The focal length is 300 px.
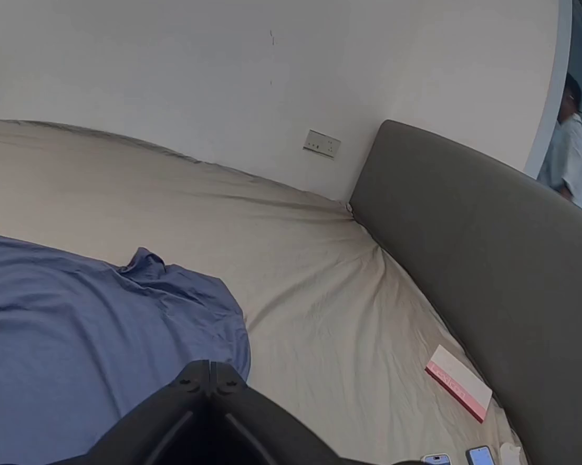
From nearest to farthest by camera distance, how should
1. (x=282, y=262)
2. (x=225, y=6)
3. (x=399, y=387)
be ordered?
(x=399, y=387), (x=282, y=262), (x=225, y=6)

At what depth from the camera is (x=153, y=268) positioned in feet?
1.653

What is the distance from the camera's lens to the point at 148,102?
1.146 metres

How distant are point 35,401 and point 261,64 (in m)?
1.386

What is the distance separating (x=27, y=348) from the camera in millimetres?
267

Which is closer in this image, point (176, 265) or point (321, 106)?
point (176, 265)

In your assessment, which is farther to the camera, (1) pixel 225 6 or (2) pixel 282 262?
(1) pixel 225 6

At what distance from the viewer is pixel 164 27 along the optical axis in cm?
101.0

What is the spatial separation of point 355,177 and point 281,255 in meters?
0.945

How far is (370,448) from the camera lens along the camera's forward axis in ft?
1.287

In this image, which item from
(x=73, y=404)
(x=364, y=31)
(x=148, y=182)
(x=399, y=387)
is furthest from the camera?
(x=364, y=31)

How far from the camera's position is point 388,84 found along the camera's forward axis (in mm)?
1398

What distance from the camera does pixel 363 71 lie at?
52.70 inches

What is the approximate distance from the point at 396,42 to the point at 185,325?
1580 millimetres

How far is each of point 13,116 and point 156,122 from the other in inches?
30.04

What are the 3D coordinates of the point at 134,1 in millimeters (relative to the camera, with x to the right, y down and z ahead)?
(-586, -1015, 910)

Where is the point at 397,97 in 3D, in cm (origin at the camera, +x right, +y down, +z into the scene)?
(59.1, -68.7, 143.5)

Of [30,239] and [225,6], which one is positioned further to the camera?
[225,6]

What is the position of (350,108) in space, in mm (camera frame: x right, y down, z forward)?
(317, -604, 1412)

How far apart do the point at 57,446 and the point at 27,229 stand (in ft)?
1.527

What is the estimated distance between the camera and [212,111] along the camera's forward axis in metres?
1.253

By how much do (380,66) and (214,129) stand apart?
890 mm

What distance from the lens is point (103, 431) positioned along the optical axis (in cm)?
24.6
